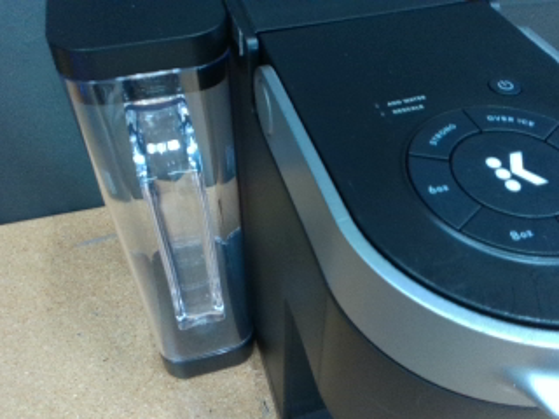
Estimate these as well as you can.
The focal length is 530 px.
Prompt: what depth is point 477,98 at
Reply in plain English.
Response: The distance between the lens and point 477,98 is 19.2 cm.

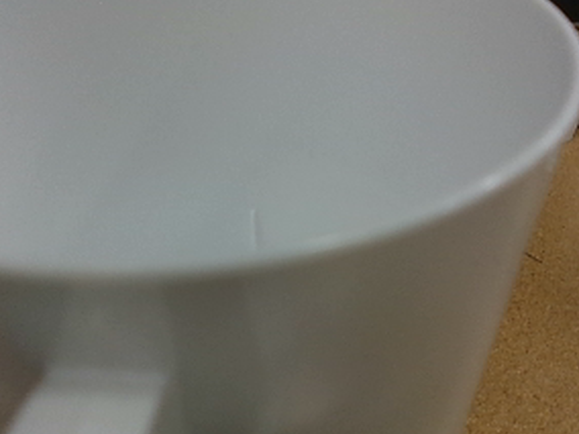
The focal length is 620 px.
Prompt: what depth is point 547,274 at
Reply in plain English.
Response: The distance between the lens and point 547,274 is 45.7 cm.

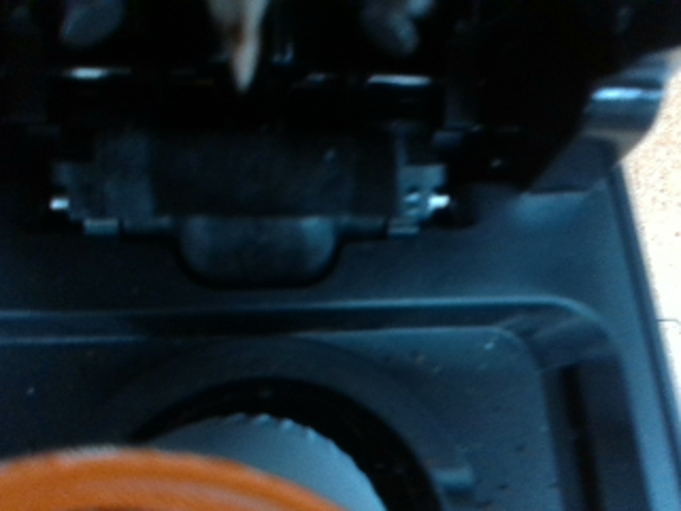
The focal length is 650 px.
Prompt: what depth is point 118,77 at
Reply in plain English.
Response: The distance between the lens and point 118,77 is 9.9 cm.

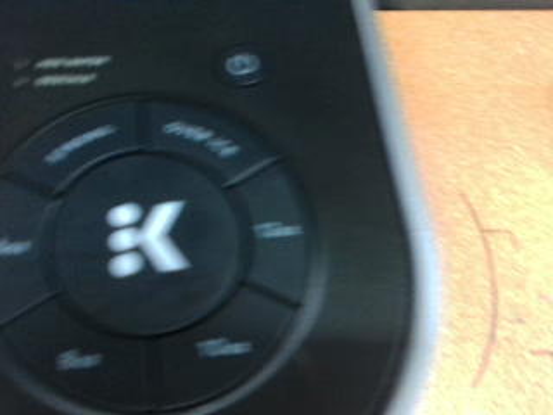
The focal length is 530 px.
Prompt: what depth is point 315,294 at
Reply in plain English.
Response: The distance between the lens and point 315,294 is 10.4 cm.

